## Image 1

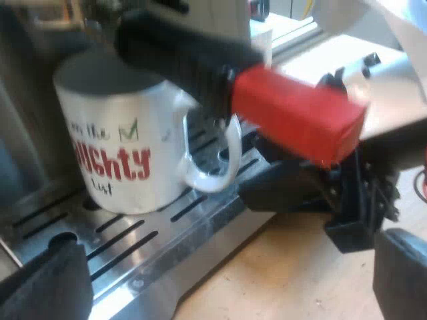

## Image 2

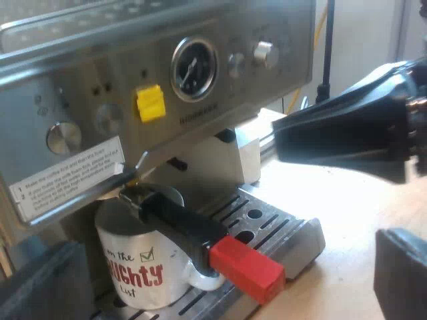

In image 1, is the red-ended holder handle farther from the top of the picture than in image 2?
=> no
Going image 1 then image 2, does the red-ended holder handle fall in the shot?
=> yes
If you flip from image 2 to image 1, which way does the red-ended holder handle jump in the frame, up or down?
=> up
